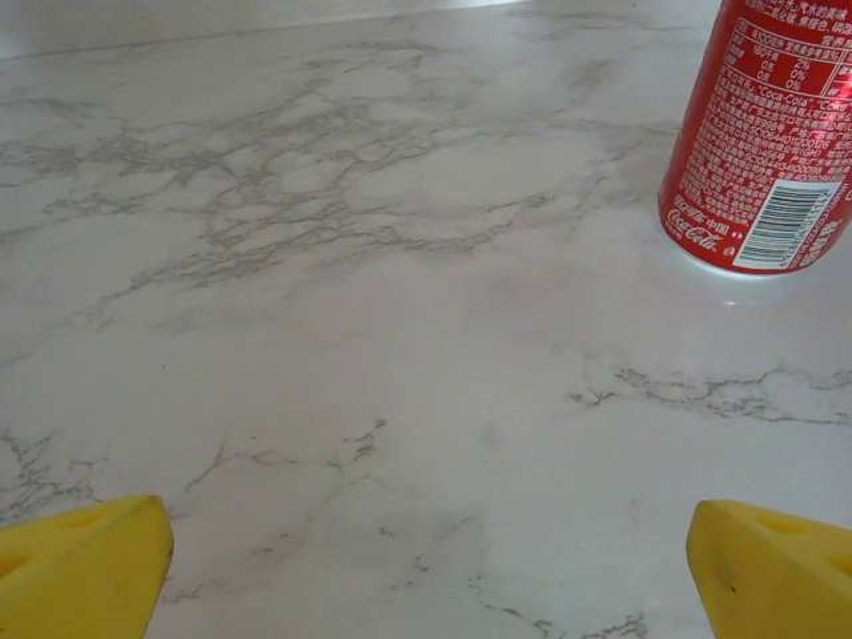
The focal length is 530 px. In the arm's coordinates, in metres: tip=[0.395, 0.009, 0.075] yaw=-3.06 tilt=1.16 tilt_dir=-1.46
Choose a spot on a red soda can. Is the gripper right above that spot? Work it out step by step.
Red soda can: pixel (755, 193)
Going straight down, the gripper lands at: (448, 612)
Offset right in the image ≈ 0.108 m
Offset up in the image ≈ 0.113 m
Image right, in the arm's axes = (cos(yaw), sin(yaw)) = (cos(-3.06), sin(-3.06)) = (-0.997, -0.082)
Image up, in the arm's axes = (-sin(yaw), cos(yaw)) = (0.082, -0.997)
Move = offset right × image right + offset up × image up = 0.108 × (-0.997, -0.082) + 0.113 × (0.082, -0.997) = (-0.098, -0.122) m
Target = tip + move = (0.395, 0.009) + (-0.098, -0.122) = (0.297, -0.113) m
Length of the move = √((-0.098)² + (-0.122)²) = 0.156 m
Lined up (within 0.02 m)? 0.156 ≥ 0.02, so no
